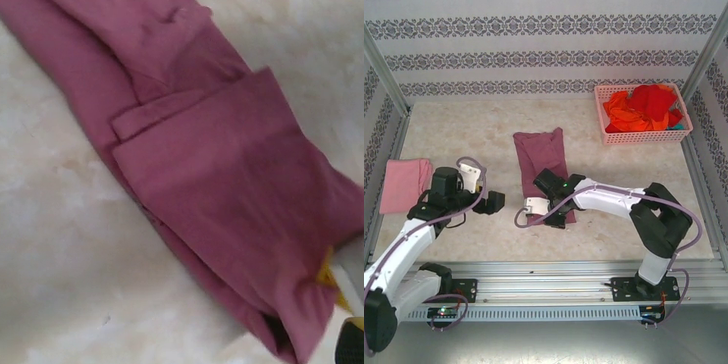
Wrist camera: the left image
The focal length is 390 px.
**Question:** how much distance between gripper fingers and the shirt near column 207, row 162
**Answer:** 20.4cm

